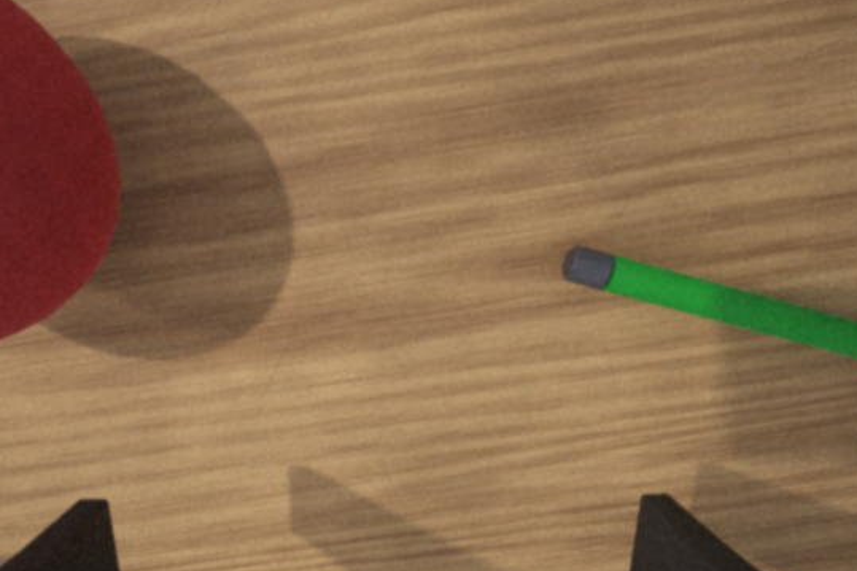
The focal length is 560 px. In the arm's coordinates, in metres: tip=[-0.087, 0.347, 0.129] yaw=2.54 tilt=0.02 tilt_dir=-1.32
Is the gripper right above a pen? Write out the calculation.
Pen: at (729, 304)
Spot straight below the gripper: (381, 440)
Offset right in the image ≈ 0.087 m
Offset up in the image ≈ 0.041 m
Image right, in the arm's axes = (cos(yaw), sin(yaw)) = (cos(2.54), sin(2.54)) = (-0.824, 0.566)
Image up, in the arm's axes = (-sin(yaw), cos(yaw)) = (-0.566, -0.824)
Move = offset right × image right + offset up × image up = 0.087 × (-0.824, 0.566) + 0.041 × (-0.566, -0.824) = (-0.095, 0.015) m
Target = tip + move = (-0.087, 0.347) + (-0.095, 0.015) = (-0.182, 0.362) m
Distance to move = √((-0.095)² + 0.015²) = 0.096 m
Lined up (within 0.02 m)? 0.096 ≥ 0.02, so no
